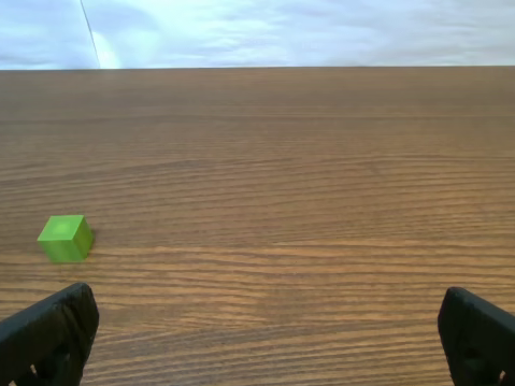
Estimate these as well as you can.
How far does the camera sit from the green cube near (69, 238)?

0.266 m.

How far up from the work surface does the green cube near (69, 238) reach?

0.022 m.

